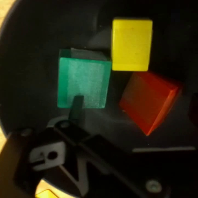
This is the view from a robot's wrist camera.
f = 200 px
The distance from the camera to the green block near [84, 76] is 14.7 cm.
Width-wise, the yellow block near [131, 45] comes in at 2.8 cm.
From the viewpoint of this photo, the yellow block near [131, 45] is 14.1 cm away.
